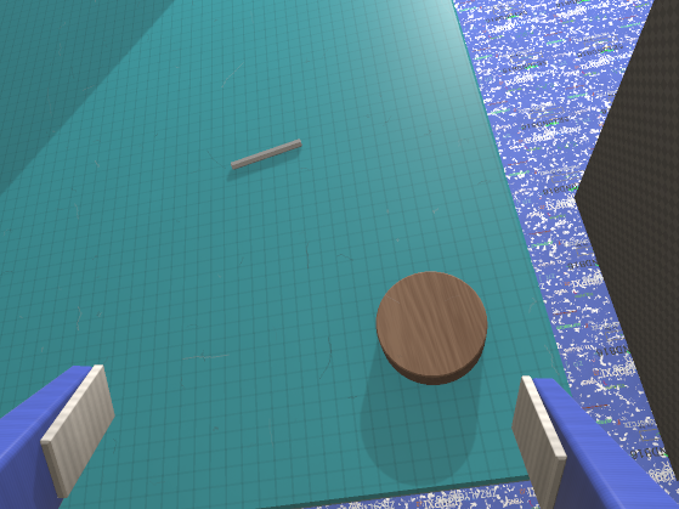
Prompt: Depth order question: does pixel (x=320, y=192) come after pixel (x=490, y=282) going away from the camera?
Response: Yes.

Prompt: closest to cam between pixel (x=657, y=457) and the cylinder at (x=431, y=327)?
Response: The cylinder at (x=431, y=327).

Prompt: Based on this photo, what's the distance between the cylinder at (x=431, y=327) and pixel (x=320, y=192), in inches?
Response: 5.0in.

